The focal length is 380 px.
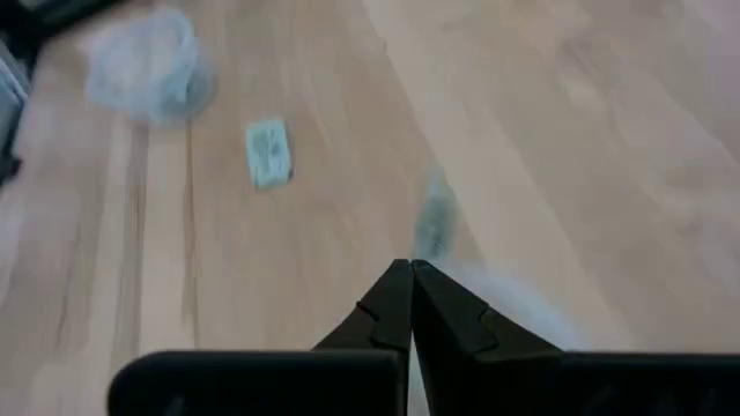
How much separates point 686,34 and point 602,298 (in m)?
0.177

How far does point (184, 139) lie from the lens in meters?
0.331

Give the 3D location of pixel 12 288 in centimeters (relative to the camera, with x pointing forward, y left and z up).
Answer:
(31.3, 30.4, -6.6)

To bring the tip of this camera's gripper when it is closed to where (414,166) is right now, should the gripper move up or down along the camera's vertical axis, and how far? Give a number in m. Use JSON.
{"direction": "up", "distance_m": 0.047}

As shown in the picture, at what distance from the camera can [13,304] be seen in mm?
304

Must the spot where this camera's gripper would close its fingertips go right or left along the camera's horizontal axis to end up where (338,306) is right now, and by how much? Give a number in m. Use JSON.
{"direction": "left", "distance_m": 0.030}

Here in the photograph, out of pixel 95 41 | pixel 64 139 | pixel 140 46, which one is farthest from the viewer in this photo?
pixel 95 41

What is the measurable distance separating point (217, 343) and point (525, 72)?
0.881 ft

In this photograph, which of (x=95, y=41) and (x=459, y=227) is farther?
(x=95, y=41)

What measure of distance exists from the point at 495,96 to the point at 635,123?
0.270 ft

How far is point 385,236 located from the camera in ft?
0.757

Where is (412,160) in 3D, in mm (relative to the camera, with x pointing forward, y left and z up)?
(249, -27, 33)

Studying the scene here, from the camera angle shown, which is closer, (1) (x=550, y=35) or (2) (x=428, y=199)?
(2) (x=428, y=199)

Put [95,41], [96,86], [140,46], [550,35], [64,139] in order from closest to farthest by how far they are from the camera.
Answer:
1. [550,35]
2. [96,86]
3. [140,46]
4. [64,139]
5. [95,41]

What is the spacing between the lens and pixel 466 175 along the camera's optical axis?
232mm

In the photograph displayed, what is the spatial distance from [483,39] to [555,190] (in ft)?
0.435

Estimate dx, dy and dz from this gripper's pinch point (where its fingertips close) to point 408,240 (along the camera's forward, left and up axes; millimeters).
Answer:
(116, -12, 0)

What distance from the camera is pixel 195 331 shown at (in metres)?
0.243

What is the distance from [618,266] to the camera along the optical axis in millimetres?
185

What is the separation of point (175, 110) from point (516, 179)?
29.0 cm

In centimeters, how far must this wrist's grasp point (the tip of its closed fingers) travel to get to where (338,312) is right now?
12.1

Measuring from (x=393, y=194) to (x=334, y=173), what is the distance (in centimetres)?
4.8

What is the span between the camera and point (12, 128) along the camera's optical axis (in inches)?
17.02

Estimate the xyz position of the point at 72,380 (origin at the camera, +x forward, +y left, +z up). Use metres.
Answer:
(0.255, 0.207, -0.118)

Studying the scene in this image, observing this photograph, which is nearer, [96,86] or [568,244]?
[568,244]

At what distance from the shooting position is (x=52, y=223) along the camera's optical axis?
33.5 cm

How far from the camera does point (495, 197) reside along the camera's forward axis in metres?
0.220
